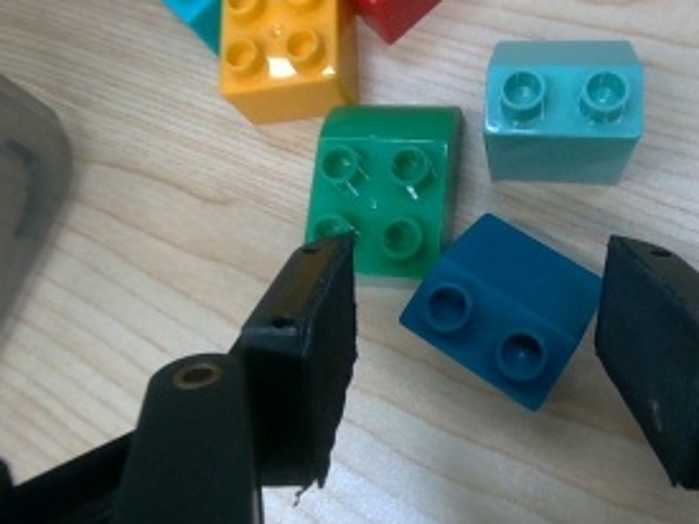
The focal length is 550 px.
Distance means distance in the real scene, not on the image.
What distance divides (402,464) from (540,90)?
9.0cm

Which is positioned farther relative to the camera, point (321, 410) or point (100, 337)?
point (100, 337)

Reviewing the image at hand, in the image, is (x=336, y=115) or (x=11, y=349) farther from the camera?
(x=11, y=349)

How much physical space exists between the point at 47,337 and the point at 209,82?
8.6 cm

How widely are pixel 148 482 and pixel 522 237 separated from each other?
88mm

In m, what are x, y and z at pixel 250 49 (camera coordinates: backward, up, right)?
(-0.143, 0.054, -0.024)

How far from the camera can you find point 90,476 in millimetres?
67

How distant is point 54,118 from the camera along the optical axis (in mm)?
184

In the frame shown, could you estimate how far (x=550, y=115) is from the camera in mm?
107

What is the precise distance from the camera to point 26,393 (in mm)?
167

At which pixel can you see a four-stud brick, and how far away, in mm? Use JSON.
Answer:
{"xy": [385, 186], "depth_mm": 125}

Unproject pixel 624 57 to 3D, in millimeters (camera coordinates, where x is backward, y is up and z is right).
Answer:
(-108, 43, 57)

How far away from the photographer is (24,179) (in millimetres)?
182

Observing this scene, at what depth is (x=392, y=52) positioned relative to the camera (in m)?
0.15

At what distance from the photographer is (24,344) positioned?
0.559 feet

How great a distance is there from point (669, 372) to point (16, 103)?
0.20 meters

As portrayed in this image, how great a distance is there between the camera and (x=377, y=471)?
0.13 metres

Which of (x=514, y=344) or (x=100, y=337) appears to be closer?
(x=514, y=344)
